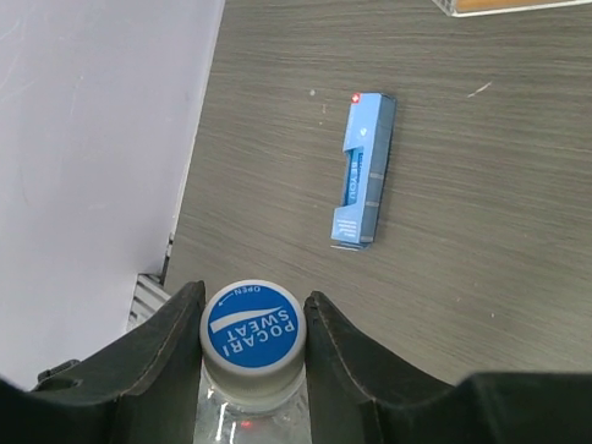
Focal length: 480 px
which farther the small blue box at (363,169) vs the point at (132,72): the point at (132,72)
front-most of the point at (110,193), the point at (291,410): the point at (291,410)
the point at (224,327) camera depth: 13 cm
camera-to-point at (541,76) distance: 44 cm
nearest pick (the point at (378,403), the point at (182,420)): the point at (378,403)
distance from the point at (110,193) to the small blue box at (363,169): 44 cm
